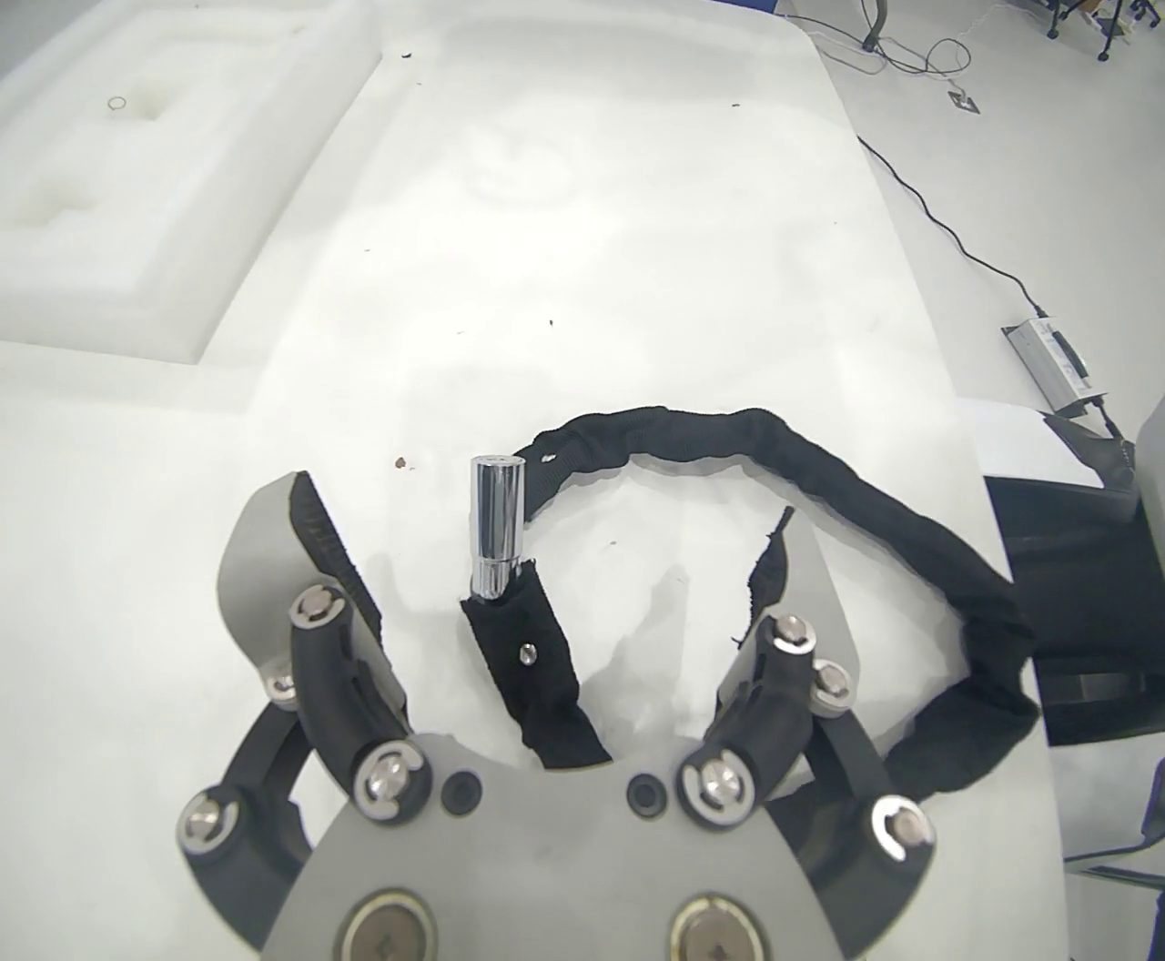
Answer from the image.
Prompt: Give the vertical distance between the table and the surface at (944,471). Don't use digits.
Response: zero centimetres

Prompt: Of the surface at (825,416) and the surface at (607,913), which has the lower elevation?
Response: the surface at (825,416)

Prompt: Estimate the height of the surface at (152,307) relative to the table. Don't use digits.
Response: three centimetres

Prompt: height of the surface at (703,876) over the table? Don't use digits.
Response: eleven centimetres

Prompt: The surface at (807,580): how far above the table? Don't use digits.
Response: eight centimetres

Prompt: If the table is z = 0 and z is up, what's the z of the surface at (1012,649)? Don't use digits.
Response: two centimetres

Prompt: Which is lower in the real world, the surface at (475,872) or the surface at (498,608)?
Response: the surface at (498,608)

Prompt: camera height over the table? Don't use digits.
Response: eighteen centimetres

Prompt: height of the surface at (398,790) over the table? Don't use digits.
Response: eleven centimetres

